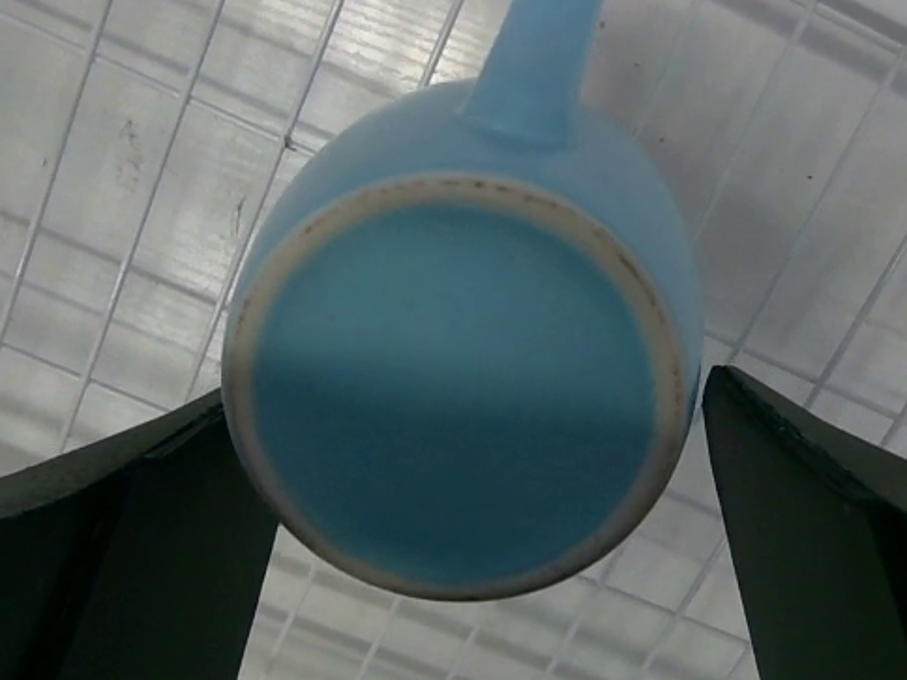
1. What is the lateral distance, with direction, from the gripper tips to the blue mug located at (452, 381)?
left by 0.004 metres
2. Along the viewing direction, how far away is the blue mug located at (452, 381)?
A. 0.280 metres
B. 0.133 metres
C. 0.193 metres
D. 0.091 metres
D. 0.091 metres
